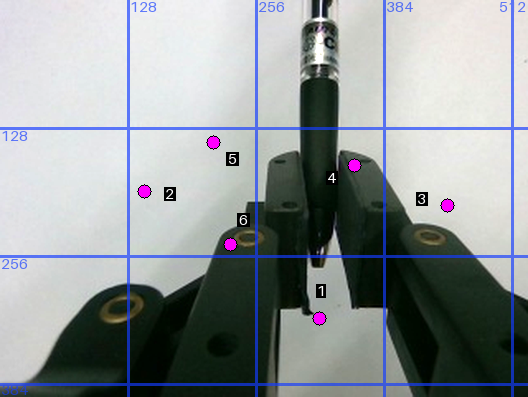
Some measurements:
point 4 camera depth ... 10 cm.
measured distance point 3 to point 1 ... 7 cm.
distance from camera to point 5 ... 17 cm.
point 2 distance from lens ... 17 cm.
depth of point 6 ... 8 cm.
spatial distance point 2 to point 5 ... 4 cm.
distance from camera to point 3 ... 15 cm.
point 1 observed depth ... 15 cm.
